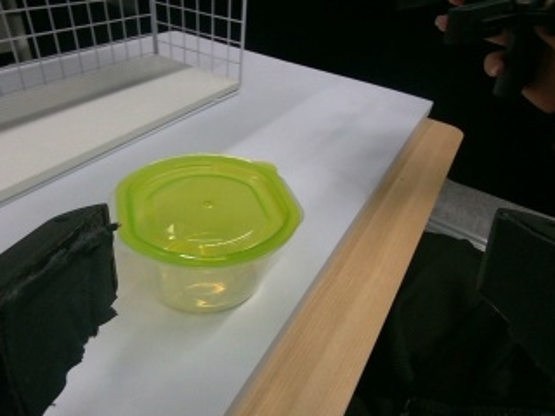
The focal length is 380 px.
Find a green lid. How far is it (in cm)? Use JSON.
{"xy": [208, 212], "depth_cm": 21.9}
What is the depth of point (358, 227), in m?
0.33
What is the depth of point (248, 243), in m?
0.20
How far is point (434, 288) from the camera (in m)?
0.31
